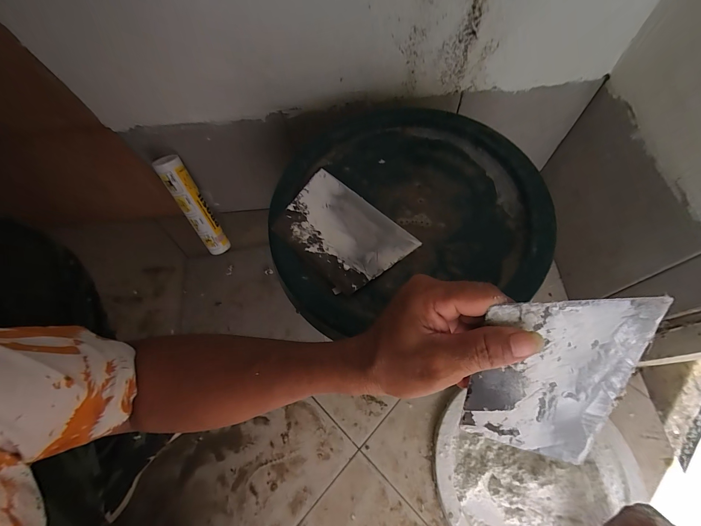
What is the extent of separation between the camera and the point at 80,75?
443 millimetres

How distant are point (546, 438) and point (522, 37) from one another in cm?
50.1

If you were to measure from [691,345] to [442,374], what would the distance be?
0.445 metres

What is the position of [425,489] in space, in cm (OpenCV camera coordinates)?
(12.3, 37.4, 49.0)

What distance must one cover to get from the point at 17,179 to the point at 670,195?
1.078 meters

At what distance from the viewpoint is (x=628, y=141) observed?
443mm

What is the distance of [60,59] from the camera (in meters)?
0.420

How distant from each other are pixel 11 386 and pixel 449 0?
569 millimetres

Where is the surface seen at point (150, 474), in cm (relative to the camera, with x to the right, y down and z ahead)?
(-36.5, 38.6, 54.2)

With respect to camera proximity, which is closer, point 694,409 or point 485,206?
point 485,206

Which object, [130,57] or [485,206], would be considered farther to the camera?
[130,57]

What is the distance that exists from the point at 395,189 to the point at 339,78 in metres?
0.235

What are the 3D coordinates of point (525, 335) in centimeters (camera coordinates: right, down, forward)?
(10.6, 4.4, 18.0)

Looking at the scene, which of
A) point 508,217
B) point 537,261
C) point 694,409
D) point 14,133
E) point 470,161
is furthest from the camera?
point 694,409

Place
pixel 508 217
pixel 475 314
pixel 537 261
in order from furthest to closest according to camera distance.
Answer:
pixel 508 217
pixel 537 261
pixel 475 314

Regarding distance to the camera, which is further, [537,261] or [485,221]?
[485,221]

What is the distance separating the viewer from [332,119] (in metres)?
0.522

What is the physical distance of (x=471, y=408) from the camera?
0.732 ft

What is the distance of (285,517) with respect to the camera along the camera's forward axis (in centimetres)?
49.4

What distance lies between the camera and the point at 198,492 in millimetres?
530

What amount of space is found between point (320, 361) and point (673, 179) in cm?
49.7

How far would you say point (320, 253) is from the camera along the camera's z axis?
30.9cm

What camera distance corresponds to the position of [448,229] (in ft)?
1.055
